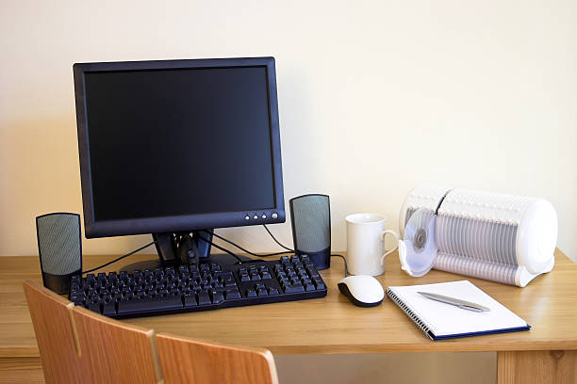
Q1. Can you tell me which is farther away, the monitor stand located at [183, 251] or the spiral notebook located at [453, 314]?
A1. the monitor stand

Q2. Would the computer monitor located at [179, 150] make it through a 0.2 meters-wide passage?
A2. no

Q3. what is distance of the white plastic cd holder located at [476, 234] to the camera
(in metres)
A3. approximately 1.50 meters

